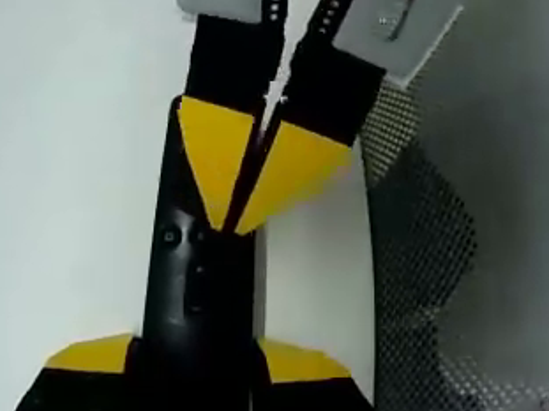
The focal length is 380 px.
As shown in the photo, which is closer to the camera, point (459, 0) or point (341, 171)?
point (459, 0)

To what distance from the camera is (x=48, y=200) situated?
0.143 meters

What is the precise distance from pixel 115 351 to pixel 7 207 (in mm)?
97

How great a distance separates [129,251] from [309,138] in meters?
0.087

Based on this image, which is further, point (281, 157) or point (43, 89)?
point (43, 89)

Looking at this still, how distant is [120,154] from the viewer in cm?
15.9

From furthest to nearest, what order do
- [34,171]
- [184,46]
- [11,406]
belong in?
1. [184,46]
2. [34,171]
3. [11,406]

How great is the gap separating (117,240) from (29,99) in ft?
0.317

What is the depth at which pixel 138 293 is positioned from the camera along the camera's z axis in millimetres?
138

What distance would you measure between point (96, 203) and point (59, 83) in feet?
0.252

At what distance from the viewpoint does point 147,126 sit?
0.547ft

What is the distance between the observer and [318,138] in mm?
105

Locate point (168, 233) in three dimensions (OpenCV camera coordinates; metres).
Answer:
(-0.040, 0.011, 0.140)

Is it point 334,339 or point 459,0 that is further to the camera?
point 334,339

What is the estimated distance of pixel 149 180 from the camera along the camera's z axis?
15.6cm

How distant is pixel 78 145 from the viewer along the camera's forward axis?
0.512 ft

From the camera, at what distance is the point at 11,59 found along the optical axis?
6.61 inches

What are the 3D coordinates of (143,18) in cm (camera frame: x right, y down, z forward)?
(-7.6, -11.3, 19.5)

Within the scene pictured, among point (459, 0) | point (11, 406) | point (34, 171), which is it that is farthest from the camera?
point (34, 171)

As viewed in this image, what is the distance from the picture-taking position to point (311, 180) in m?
0.113

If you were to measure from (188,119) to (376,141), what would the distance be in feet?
0.418

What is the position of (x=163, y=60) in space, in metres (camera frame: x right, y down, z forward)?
(-0.059, -0.078, 0.184)

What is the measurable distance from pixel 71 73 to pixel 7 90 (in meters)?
0.039
